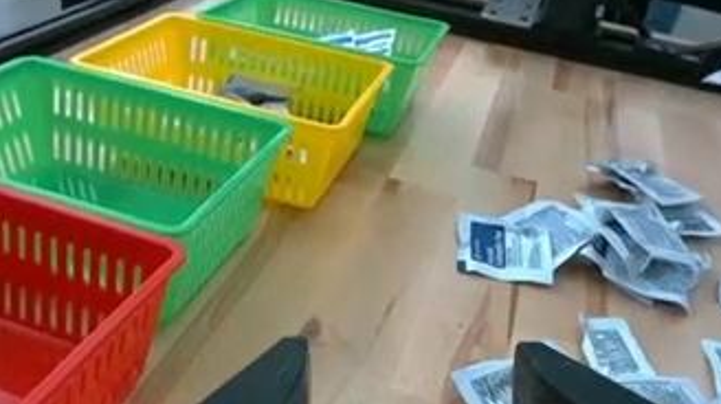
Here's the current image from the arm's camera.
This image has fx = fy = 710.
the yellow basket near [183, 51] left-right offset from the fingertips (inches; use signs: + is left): 5.0
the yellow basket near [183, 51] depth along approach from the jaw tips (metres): 0.396
